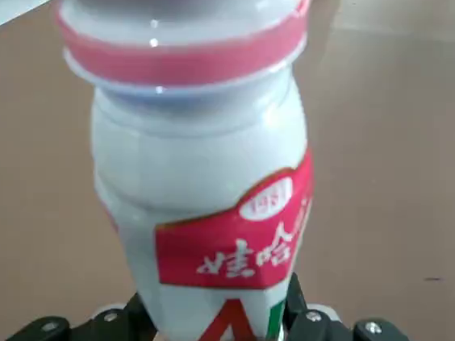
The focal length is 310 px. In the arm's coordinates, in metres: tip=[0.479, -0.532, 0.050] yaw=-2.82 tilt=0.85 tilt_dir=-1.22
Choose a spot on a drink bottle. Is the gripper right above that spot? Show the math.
Drink bottle: at (203, 188)
Where the gripper would land: (231, 319)
Error right in the picture ≈ 0.006 m (as if seen from straight overhead; perspective puts the point's pixel left of the landing spot)
Error up in the picture ≈ -0.028 m (as if seen from straight overhead; perspective puts the point's pixel above the landing spot)
Picture right, in the arm's axes = (cos(yaw), sin(yaw)) = (cos(-2.82), sin(-2.82)) = (-0.949, -0.316)
Picture up, in the arm's axes = (-sin(yaw), cos(yaw)) = (0.316, -0.949)
Move = error right × picture right + error up × picture up = 0.006 × (-0.949, -0.316) + (-0.028) × (0.316, -0.949) = (-0.015, 0.025) m
Target = tip + move = (0.479, -0.532) + (-0.015, 0.025) = (0.464, -0.507) m
Length of the move = √((-0.015)² + 0.025²) = 0.029 m
Lined up (within 0.02 m)? 0.029 ≥ 0.02, so no
